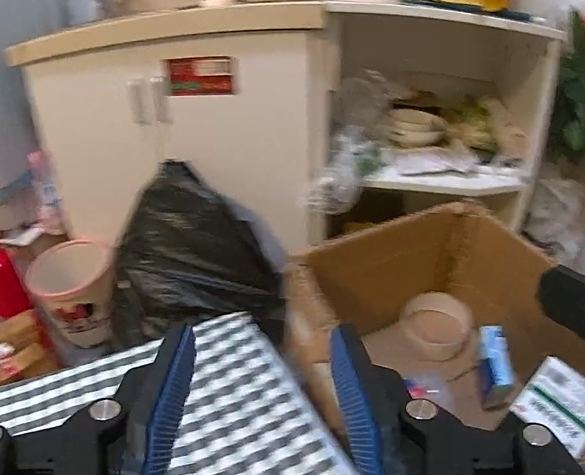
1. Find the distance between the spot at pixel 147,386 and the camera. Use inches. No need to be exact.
3
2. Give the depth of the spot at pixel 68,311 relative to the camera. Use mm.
897
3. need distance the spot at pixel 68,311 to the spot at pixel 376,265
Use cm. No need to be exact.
83
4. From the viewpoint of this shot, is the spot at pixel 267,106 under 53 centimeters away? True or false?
false
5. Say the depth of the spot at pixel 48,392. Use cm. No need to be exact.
33
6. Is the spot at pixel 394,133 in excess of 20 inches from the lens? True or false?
true
